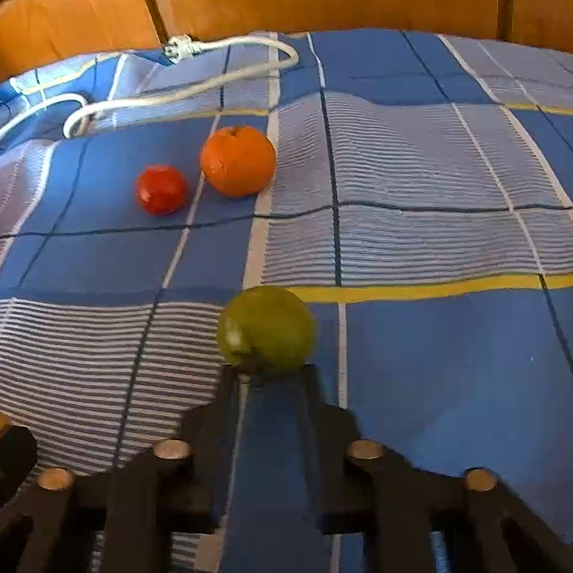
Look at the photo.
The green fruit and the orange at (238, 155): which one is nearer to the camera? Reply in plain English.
The green fruit is closest.
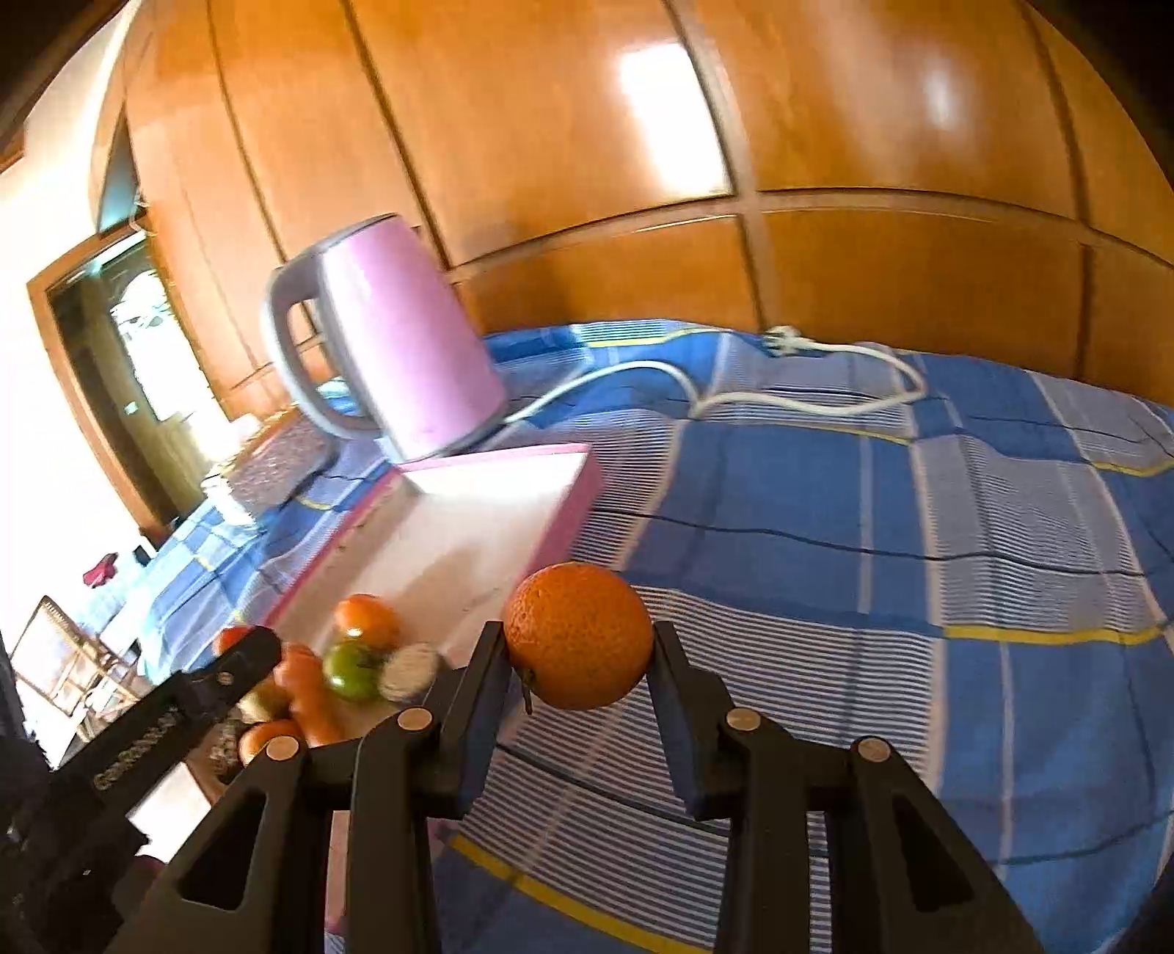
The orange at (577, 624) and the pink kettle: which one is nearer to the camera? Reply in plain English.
The orange is closest.
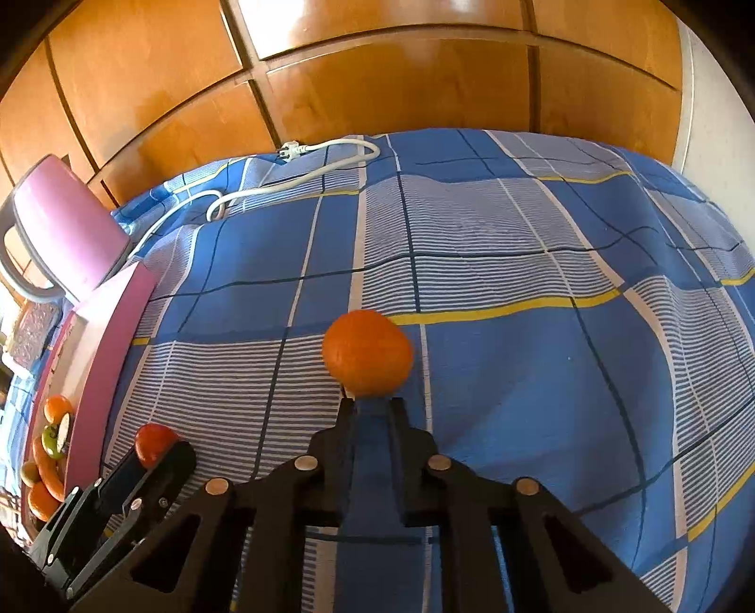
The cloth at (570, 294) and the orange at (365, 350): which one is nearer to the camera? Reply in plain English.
The orange is closest.
